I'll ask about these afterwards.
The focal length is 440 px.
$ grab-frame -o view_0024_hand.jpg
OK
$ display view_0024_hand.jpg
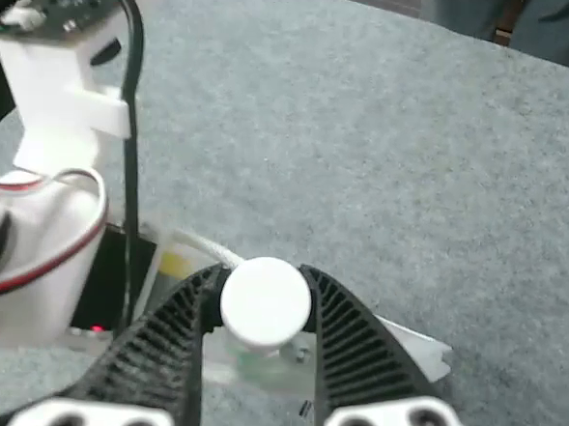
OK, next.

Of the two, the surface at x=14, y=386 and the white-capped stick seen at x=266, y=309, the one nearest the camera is the white-capped stick seen at x=266, y=309.
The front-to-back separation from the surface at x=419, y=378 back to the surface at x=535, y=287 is 22.8 cm.
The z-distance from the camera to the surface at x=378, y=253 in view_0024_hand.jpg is 35.2 cm.
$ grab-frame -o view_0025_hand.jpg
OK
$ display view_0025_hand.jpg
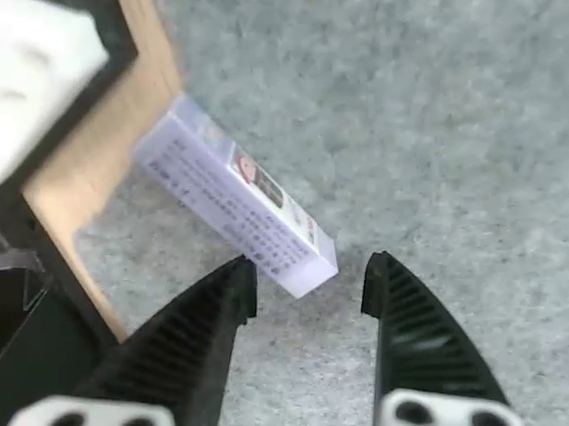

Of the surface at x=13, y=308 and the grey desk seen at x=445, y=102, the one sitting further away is the surface at x=13, y=308.
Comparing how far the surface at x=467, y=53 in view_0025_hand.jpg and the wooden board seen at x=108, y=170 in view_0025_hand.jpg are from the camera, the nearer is the surface at x=467, y=53 in view_0025_hand.jpg.
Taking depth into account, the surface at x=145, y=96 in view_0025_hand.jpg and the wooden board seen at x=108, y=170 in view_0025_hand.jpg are 2.6 cm apart.
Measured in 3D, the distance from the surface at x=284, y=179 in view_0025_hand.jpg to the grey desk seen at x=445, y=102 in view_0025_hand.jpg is 4.6 cm.
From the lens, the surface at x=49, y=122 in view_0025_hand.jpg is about 11.0 cm away.
